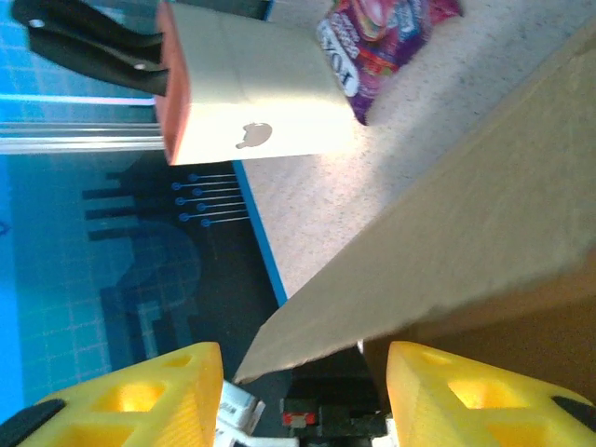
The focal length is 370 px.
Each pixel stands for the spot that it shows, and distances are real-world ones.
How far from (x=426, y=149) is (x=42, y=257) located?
24.00 inches

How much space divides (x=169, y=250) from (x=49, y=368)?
0.837ft

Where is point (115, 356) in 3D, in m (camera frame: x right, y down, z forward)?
(-0.289, 0.203, 0.569)

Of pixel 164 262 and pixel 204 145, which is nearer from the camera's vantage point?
pixel 204 145

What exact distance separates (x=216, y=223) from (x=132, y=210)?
159 mm

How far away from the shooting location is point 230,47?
0.356 m

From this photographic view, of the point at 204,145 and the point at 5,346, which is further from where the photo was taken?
the point at 5,346

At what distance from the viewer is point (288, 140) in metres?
0.434

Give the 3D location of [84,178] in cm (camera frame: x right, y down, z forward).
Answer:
(-40.6, -9.2, 68.3)

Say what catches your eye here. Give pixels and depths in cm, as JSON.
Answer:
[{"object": "knife block", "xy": [251, 102], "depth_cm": 35.8}]

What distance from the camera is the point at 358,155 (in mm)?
437

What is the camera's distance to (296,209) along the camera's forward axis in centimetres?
58.6

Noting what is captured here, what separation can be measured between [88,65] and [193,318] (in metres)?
0.443

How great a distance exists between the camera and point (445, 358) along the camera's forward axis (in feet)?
0.261

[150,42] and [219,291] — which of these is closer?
[150,42]

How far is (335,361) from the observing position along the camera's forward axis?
0.825ft

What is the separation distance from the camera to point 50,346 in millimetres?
542

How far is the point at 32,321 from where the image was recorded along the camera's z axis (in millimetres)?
548
